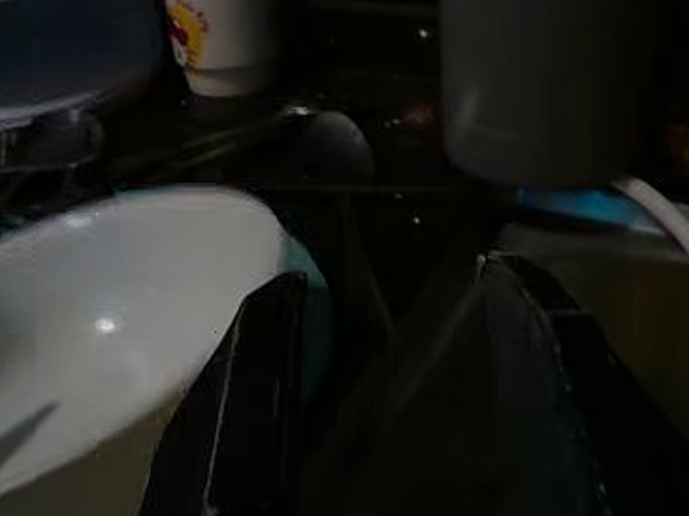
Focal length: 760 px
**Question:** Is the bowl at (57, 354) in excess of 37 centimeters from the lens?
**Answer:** No

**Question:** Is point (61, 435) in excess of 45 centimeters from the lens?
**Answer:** No

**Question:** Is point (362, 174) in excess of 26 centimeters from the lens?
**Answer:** Yes

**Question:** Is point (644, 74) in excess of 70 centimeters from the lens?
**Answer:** No

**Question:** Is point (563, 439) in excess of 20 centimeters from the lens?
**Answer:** No

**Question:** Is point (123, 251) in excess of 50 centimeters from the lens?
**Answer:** No

